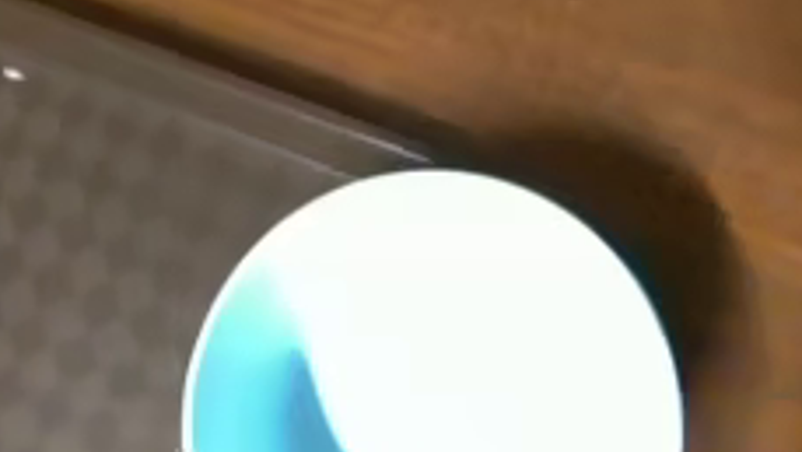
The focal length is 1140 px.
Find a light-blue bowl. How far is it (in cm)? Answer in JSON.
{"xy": [439, 415], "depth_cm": 31.6}
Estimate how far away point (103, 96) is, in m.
0.368
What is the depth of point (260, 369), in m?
0.298
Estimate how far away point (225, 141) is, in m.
0.356
